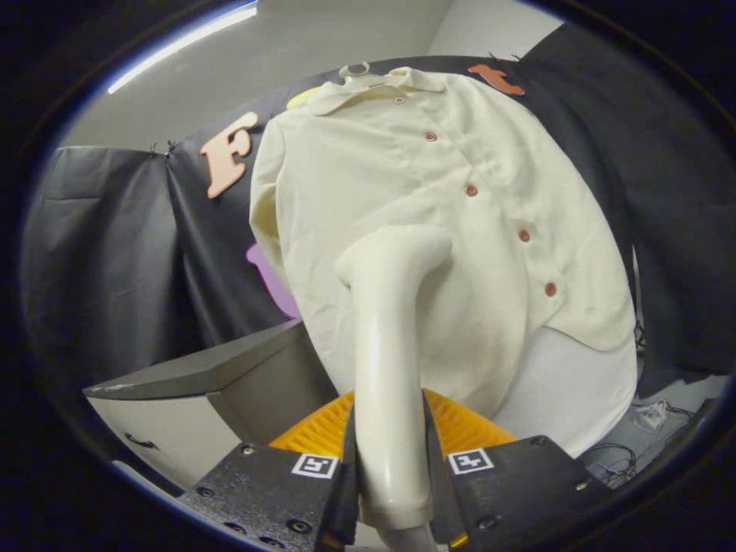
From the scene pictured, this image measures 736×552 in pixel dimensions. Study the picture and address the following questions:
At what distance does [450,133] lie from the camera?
0.856 feet

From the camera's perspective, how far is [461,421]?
0.304 ft

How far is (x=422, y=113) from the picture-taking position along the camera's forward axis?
0.267 m

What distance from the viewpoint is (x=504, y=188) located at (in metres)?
0.243

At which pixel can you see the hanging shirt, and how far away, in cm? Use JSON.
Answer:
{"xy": [434, 191], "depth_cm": 25.1}

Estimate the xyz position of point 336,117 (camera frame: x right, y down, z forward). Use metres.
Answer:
(-0.050, -0.250, 0.279)

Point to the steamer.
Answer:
(388, 322)

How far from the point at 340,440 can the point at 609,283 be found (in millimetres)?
330

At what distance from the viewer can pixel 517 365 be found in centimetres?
21.7

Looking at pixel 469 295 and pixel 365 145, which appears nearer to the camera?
pixel 469 295

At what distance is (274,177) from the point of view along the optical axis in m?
0.280

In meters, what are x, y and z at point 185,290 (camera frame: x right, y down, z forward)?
(-0.553, 0.041, 0.611)

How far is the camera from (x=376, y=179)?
260 millimetres

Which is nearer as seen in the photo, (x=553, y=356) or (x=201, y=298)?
(x=553, y=356)

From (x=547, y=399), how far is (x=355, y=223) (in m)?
0.317

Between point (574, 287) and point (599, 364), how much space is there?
0.124 meters

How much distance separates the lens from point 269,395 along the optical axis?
0.510 ft

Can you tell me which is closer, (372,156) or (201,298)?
(372,156)

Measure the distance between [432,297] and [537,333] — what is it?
12.9 cm
